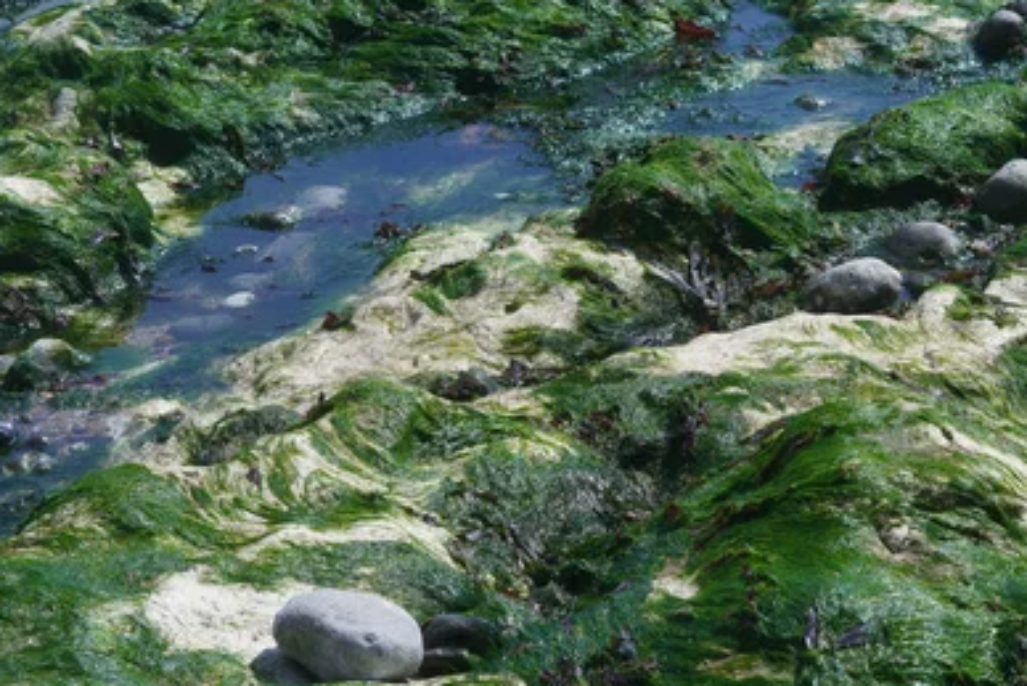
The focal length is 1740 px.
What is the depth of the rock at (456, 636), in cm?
561.7
